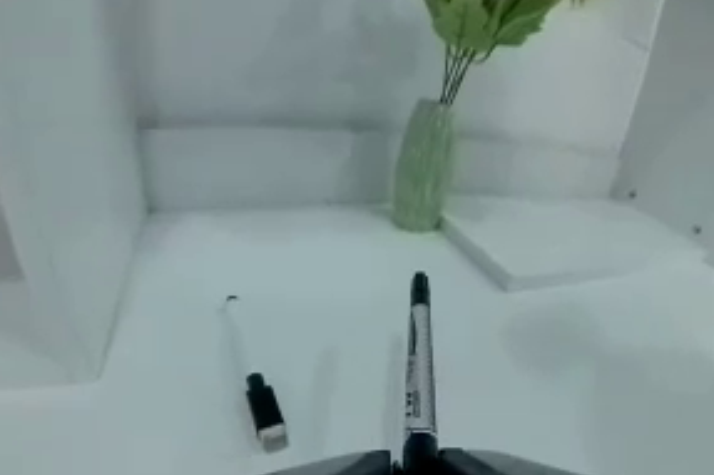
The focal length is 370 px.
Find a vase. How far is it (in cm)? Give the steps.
Position in the image: (424, 167)
Endpoints: (412, 229), (437, 102)
Apparent size = sqrt((437 - 412)^2 + (229 - 102)^2) = 129 px
Actual size ≈ 12.6 cm
Distance from the camera = focal length * actual size / apparent size = 370 * 12.6 / 129 = 36.1 cm
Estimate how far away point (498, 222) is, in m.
0.415
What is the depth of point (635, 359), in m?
0.265
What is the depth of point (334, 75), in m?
0.370
